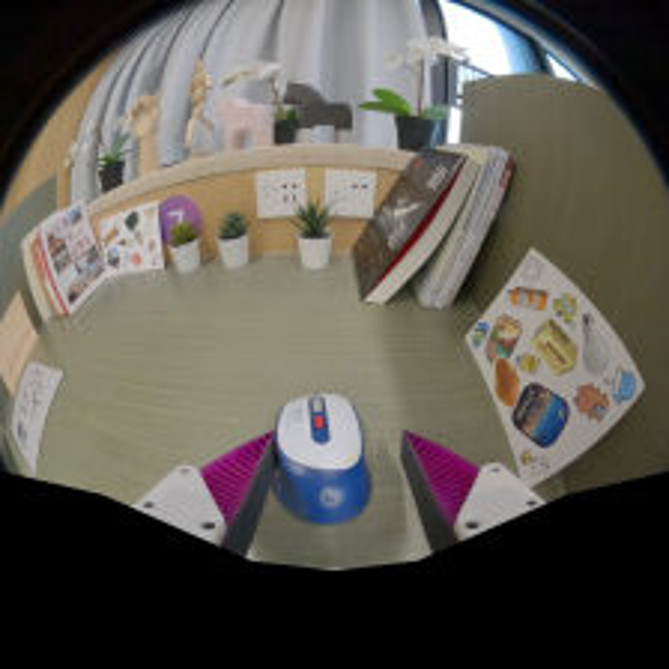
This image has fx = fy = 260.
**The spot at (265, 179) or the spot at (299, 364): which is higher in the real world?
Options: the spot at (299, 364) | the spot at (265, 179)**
the spot at (265, 179)

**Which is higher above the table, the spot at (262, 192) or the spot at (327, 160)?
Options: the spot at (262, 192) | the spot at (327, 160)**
the spot at (327, 160)

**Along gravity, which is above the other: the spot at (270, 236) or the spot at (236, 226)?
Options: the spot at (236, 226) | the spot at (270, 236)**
the spot at (236, 226)

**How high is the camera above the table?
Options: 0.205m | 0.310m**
0.205m

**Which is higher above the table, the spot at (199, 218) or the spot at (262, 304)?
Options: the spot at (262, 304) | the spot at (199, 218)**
the spot at (199, 218)

